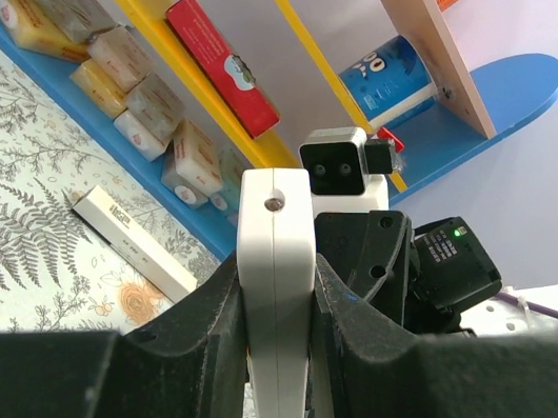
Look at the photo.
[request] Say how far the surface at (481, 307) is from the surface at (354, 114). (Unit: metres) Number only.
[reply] 0.261
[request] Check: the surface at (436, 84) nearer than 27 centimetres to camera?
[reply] nope
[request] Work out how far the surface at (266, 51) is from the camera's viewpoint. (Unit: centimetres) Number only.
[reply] 75.2
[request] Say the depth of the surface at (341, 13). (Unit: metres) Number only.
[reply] 0.724
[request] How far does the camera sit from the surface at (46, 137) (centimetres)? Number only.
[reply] 42.5
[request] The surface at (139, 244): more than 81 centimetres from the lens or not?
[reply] nope
